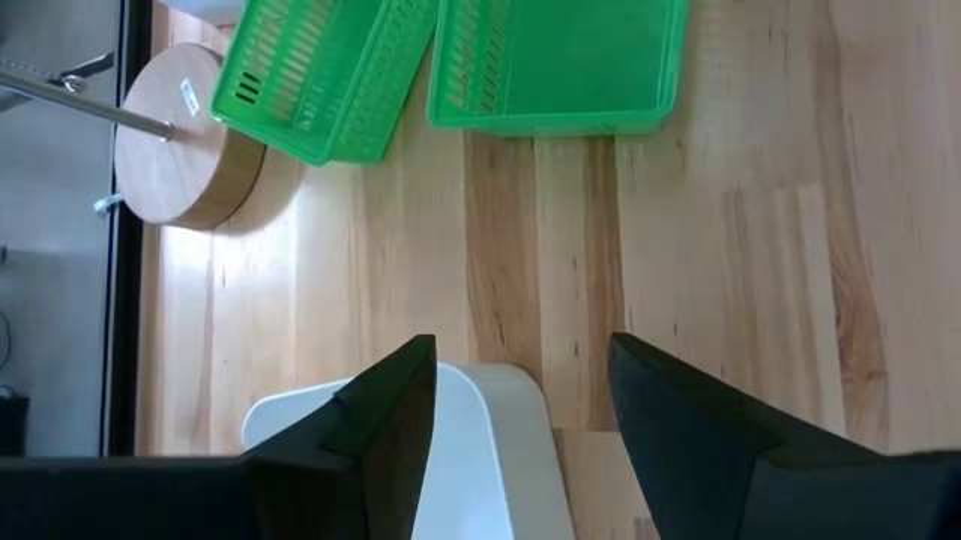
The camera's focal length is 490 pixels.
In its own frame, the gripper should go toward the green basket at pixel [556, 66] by 2.9 cm right and 7.2 cm up.
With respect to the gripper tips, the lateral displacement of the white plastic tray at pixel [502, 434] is 0.3 cm left.
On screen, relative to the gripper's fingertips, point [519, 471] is lower.
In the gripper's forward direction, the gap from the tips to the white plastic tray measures 6.8 cm.
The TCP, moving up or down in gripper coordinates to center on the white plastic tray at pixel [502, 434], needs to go 7.4 cm down.
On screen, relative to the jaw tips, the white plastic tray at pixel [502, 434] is lower.
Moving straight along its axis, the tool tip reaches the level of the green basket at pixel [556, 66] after 19.8 cm.
